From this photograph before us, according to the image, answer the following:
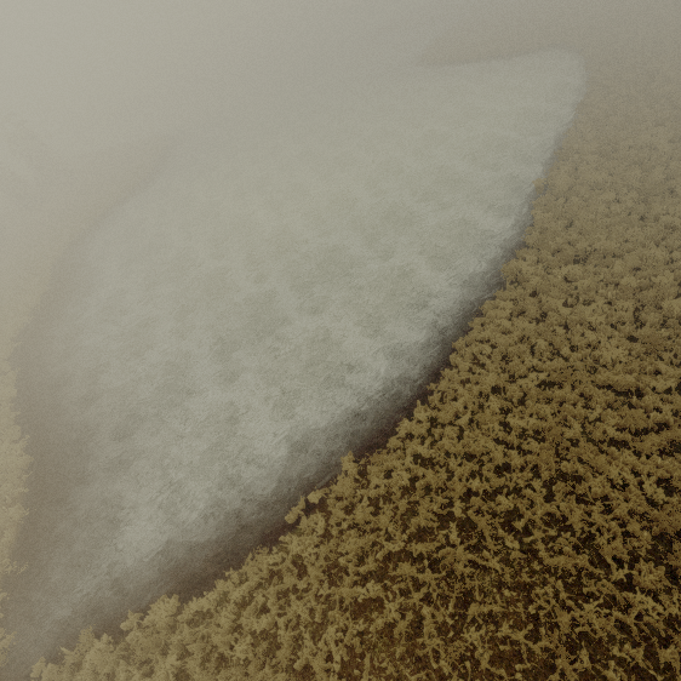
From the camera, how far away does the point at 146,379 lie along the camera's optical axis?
1852 cm

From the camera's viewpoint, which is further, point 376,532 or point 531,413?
point 531,413

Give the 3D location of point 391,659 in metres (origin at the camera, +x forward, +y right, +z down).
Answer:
(8.85, 1.19, 7.25)

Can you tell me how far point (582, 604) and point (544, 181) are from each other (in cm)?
2015

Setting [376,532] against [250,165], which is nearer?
[376,532]

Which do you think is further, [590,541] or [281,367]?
[281,367]

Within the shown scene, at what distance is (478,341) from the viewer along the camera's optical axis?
14.5 metres

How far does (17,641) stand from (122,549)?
3264mm

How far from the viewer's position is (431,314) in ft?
53.7

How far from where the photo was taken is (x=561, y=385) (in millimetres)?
12126

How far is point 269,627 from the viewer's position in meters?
9.86

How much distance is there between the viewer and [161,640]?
33.8ft

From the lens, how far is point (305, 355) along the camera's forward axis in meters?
16.9

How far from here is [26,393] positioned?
20.2 metres

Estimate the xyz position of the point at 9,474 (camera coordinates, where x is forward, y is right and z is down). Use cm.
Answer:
(1608, -1323, 535)

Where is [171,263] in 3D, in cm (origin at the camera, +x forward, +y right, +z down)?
(2661, -1138, -523)

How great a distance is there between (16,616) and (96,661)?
4.23 meters

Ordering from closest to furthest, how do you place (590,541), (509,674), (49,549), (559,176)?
1. (509,674)
2. (590,541)
3. (49,549)
4. (559,176)

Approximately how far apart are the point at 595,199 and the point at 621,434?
1272cm

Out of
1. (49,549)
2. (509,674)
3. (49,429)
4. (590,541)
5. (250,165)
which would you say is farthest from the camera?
(250,165)
